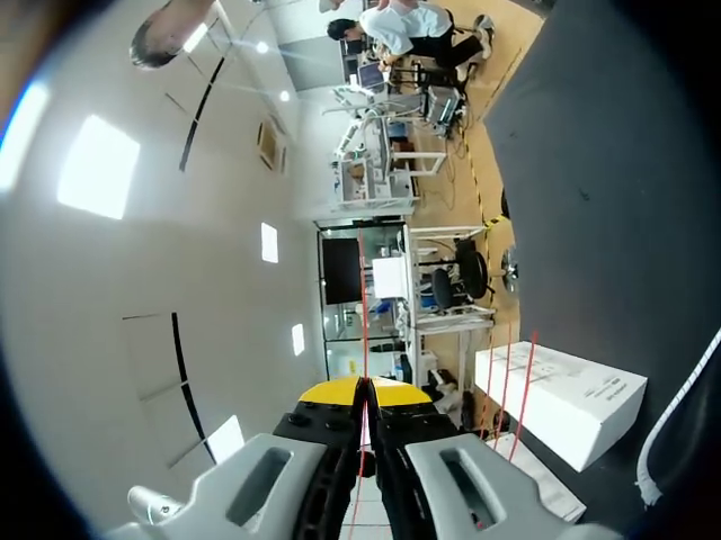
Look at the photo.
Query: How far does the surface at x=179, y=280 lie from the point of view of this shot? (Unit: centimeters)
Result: 157.2 cm
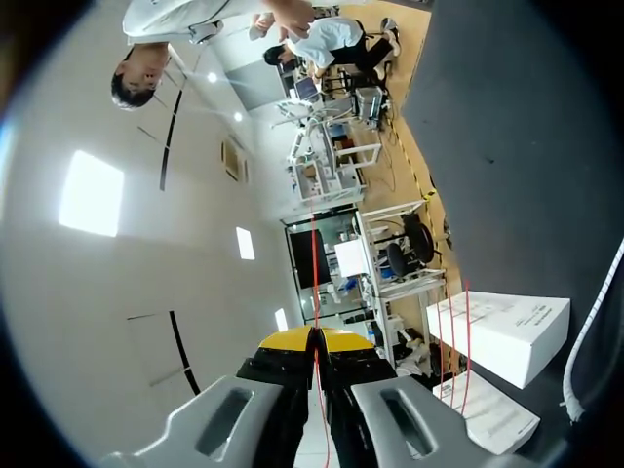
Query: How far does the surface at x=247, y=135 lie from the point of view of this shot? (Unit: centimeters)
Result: 468.5 cm
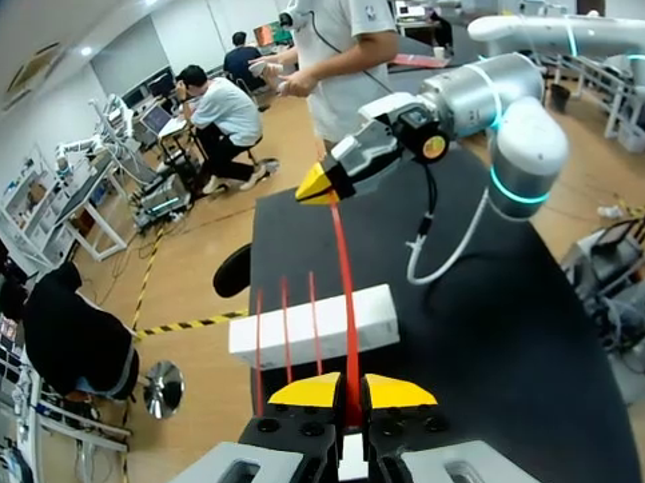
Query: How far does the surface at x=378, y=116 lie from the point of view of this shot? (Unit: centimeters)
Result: 30.4 cm
